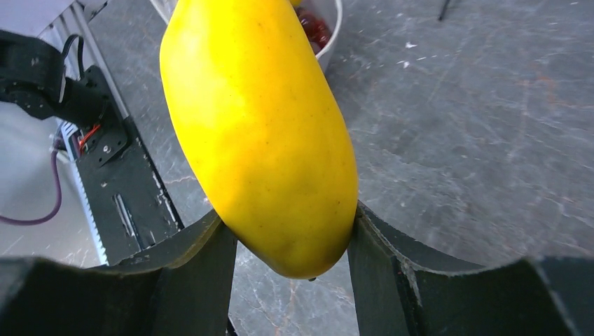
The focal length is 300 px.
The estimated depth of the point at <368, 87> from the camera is 35 centimeters.
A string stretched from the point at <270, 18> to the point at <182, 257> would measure 7 centimeters.
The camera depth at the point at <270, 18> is 9 centimeters.
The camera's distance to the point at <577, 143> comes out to 27 centimeters.
